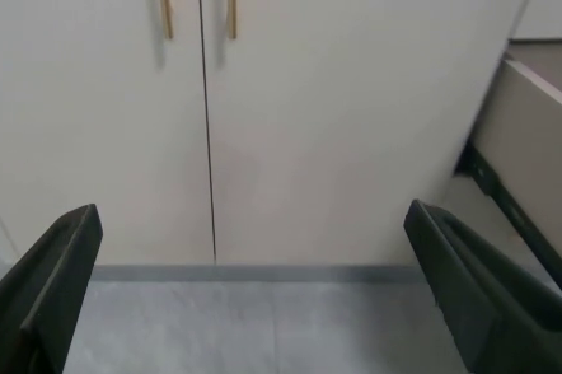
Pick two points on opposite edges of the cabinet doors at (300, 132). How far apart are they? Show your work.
Real size ~ 40.6 cm
Edges: (210, 132), (468, 132)
Size in the image = 468 - 210 = 258 px
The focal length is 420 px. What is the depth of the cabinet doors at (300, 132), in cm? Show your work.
Depth = focal length * real size / size in the image = 420 * 40.6 / 258 = 66.1 cm
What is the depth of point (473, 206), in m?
0.745
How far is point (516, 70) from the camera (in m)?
0.559
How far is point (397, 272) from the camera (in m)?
0.966
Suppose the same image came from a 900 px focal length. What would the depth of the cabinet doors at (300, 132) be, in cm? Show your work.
Depth = focal length * real size / size in the image = 900 * 40.6 / 258 = 141.6 cm
